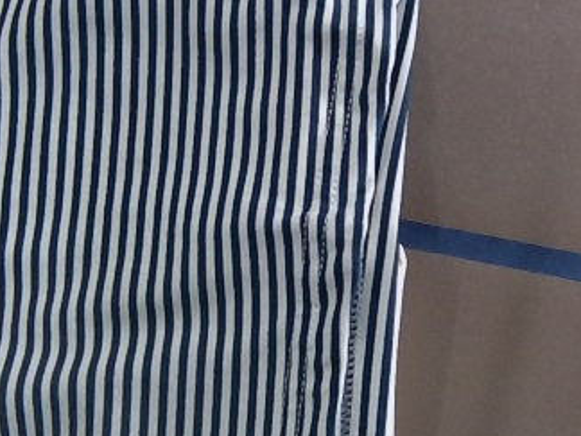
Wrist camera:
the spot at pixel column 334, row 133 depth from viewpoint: 29 centimeters.
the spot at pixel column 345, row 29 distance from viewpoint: 30 centimeters.
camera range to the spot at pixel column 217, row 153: 30 centimeters.
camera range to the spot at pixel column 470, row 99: 30 centimeters.
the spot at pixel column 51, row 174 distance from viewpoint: 30 centimeters.
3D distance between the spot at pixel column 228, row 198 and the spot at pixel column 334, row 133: 4 centimeters.
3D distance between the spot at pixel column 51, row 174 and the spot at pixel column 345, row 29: 12 centimeters.
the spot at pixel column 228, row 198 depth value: 29 centimeters.
